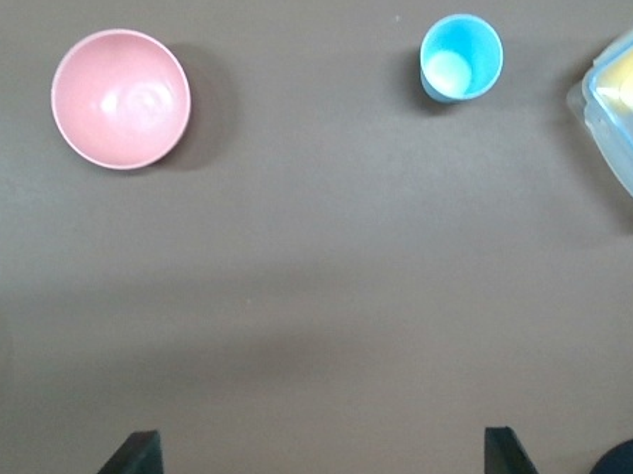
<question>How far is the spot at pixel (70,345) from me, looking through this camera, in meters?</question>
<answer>0.635 m</answer>
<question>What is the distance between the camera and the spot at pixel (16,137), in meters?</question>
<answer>0.625 m</answer>
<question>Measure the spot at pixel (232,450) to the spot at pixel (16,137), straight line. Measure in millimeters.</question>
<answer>421 mm</answer>
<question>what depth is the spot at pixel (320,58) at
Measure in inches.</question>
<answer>23.5 in</answer>
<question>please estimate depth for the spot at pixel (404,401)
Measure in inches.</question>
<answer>24.0 in</answer>
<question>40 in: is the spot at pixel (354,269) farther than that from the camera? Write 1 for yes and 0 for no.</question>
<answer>0</answer>
